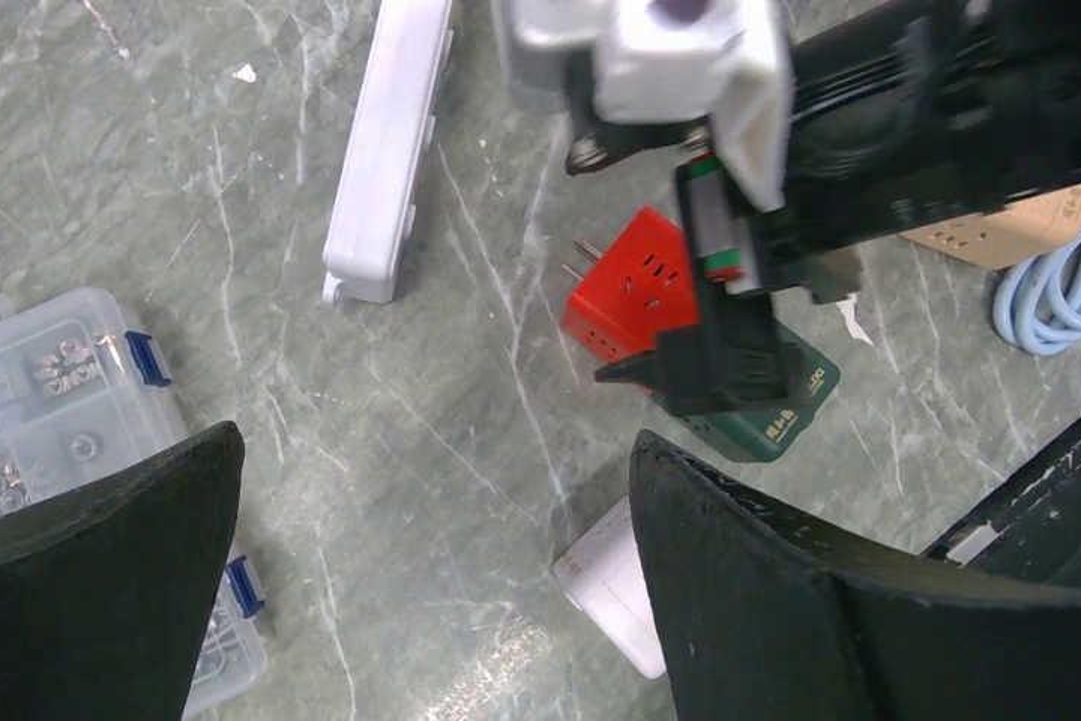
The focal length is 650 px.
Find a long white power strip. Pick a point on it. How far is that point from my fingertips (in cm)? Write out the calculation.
Where the fingertips would meet: at (435, 441), depth ≈ 14.9 cm
Long white power strip: at (373, 214), depth ≈ 27.2 cm
Ahead = object depth − fingertip depth = 27.2 − 14.9 = 12.3 cm
Right of the fingertips ≈ -3.1 cm
Down from the fingertips ≈ -8.1 cm
Straight-line distance = √(ahead² + right² + down²) = √(12.3² + (-3.1)² + (-8.1)²) = 15.1 cm
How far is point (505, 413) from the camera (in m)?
0.346
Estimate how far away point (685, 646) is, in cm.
11.0
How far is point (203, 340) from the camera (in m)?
0.345
